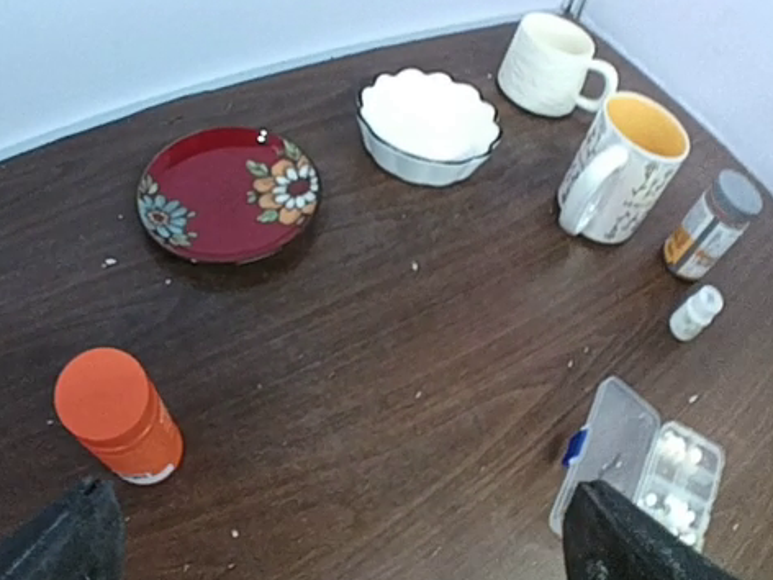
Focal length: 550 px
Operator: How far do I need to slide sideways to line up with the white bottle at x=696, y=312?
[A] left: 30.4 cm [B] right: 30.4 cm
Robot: B
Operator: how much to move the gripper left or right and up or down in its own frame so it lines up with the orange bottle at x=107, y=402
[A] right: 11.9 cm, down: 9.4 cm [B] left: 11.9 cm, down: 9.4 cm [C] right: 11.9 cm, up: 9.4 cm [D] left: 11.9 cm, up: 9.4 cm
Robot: B
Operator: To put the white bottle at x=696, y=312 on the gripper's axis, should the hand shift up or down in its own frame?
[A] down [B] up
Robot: A
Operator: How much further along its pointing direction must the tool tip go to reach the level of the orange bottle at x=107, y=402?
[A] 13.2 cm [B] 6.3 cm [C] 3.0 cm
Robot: A
